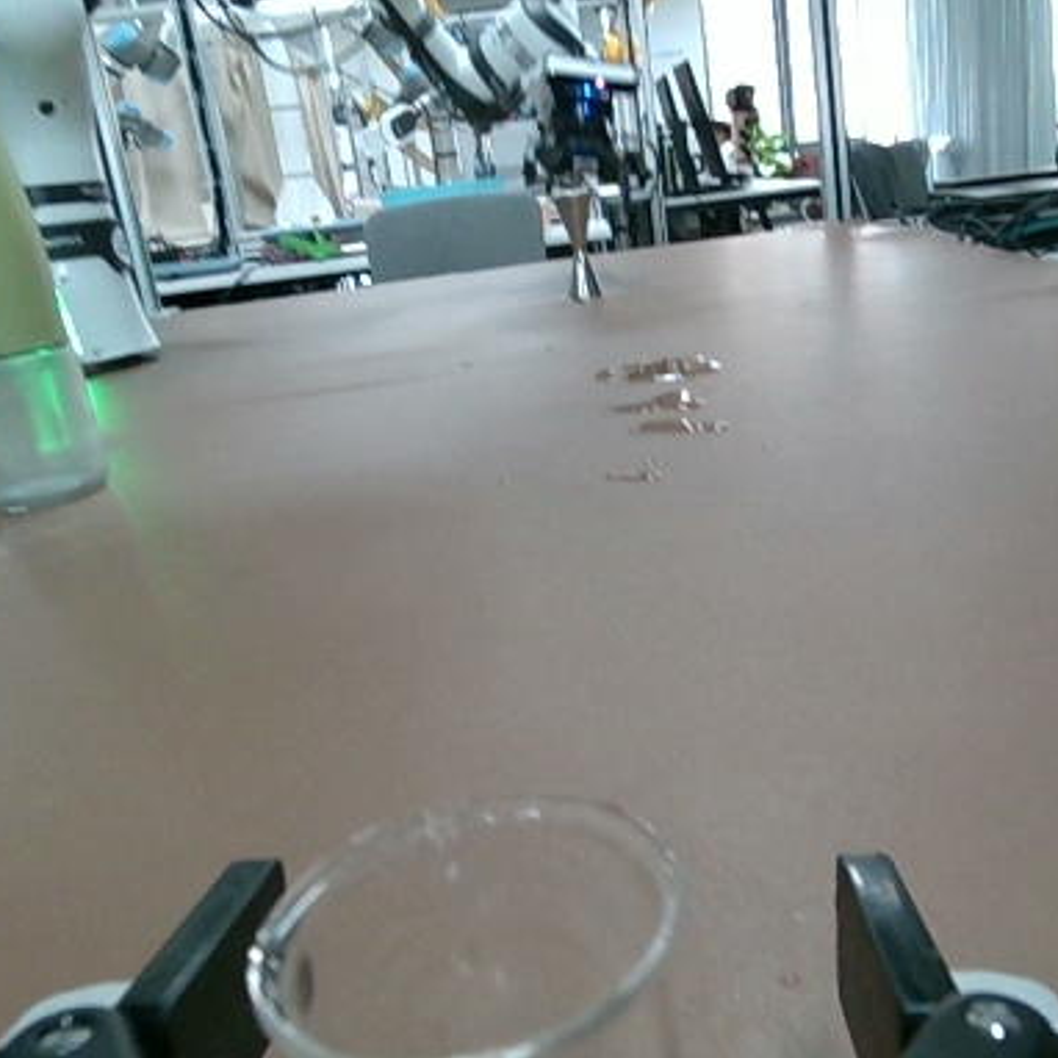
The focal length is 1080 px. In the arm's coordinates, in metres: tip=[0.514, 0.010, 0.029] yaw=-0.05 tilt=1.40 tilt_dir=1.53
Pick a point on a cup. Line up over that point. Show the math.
Cup: pixel (458, 981)
Going straight down, the gripper lands at: (590, 1044)
Offset right in the image ≈ -0.025 m
Offset up in the image ≈ 0.021 m
Image right, in the arm's axes = (cos(yaw), sin(yaw)) = (cos(-0.05), sin(-0.05)) = (0.999, -0.050)
Image up, in the arm's axes = (-sin(yaw), cos(yaw)) = (0.050, 0.999)
Move = offset right · image right + offset up · image up = -0.025 · (0.999, -0.050) + 0.021 · (0.050, 0.999) = (-0.024, 0.022) m
Target = tip + move = (0.514, 0.010) + (-0.024, 0.022) = (0.490, 0.032) m
Length of the move = √((-0.024)² + 0.022²) = 0.033 m
Already lined up (within 0.02 m)? 0.033 ≥ 0.02, so no
